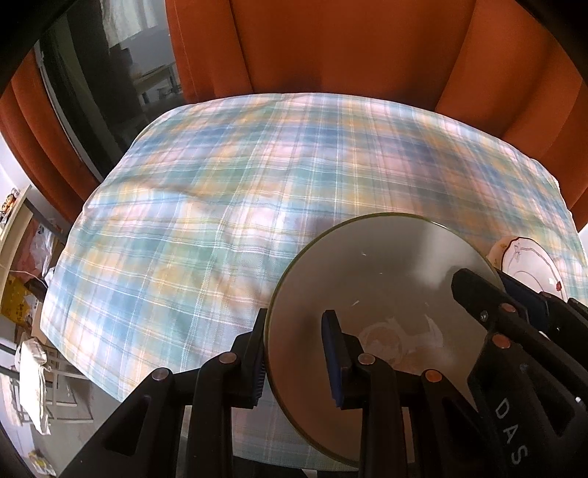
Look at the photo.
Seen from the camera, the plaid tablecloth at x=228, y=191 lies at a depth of 26 centimetres.
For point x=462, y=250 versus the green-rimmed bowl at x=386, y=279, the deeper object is the green-rimmed bowl at x=386, y=279.
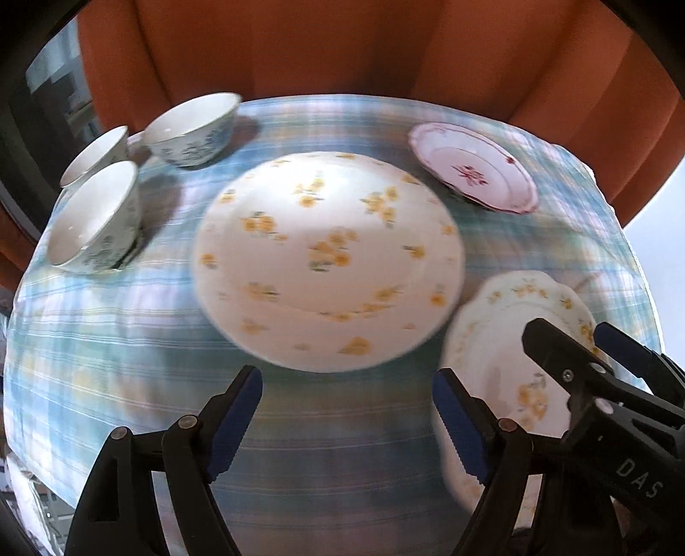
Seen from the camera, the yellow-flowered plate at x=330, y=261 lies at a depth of 21 centimetres.
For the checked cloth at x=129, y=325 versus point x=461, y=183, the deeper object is point x=461, y=183.
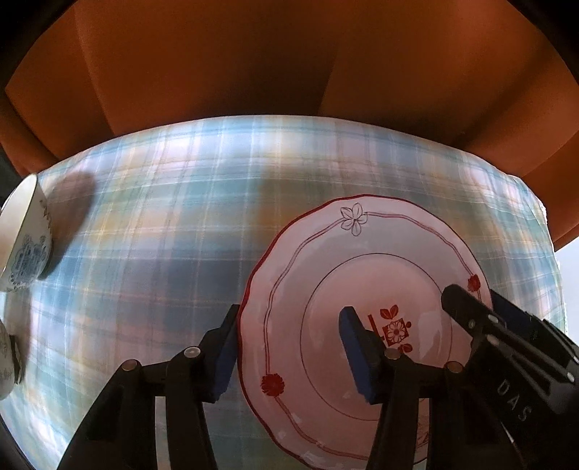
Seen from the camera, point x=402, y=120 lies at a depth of 20 centimetres.
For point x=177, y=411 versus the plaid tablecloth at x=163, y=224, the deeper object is the plaid tablecloth at x=163, y=224.
